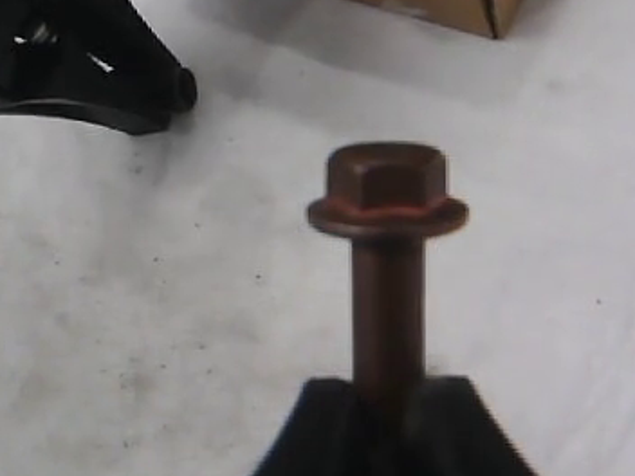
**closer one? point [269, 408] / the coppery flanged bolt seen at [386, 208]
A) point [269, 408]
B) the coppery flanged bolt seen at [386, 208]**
B

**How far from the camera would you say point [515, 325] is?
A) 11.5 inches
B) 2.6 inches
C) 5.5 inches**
A

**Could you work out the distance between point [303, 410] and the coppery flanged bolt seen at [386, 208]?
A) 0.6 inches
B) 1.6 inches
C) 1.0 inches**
C

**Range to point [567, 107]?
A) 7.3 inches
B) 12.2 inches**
B

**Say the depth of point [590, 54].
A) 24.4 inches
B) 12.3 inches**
B

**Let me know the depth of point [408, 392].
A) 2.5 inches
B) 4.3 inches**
B

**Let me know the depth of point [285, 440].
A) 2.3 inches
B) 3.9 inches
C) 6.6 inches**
B

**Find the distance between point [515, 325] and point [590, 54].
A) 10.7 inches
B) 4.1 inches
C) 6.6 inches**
B

